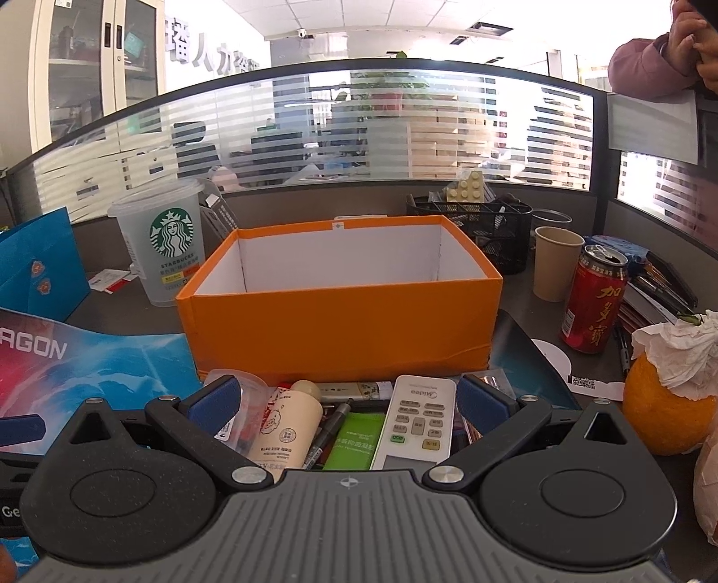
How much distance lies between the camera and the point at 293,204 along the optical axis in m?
0.582

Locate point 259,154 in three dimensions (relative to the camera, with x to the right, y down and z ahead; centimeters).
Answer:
(-15.6, -25.8, 54.9)

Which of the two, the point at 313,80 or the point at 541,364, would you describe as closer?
the point at 541,364

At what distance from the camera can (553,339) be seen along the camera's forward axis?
0.350 m

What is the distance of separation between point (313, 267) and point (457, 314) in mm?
244

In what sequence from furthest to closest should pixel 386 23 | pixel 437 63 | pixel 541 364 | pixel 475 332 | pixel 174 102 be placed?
pixel 386 23
pixel 174 102
pixel 437 63
pixel 541 364
pixel 475 332

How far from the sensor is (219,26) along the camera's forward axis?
90.30 inches

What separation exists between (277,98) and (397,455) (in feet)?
1.832

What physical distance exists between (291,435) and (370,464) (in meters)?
0.062

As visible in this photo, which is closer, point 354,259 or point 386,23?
point 354,259

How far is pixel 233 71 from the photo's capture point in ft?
9.216

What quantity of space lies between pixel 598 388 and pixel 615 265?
0.128 metres

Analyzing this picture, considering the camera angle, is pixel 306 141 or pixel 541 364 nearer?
pixel 541 364

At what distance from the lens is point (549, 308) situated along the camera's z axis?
16.16 inches

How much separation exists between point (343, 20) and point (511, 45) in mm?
2716

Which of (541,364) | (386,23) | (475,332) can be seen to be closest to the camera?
(475,332)

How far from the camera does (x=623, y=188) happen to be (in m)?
0.463

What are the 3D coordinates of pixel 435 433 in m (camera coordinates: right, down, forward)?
(0.068, 0.104, 0.236)

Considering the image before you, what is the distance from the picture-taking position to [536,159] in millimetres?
520

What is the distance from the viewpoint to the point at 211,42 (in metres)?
2.191

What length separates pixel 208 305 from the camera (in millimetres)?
273

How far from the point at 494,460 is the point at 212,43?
11.375 feet

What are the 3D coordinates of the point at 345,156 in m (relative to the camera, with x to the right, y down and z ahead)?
(-0.001, -0.245, 0.548)
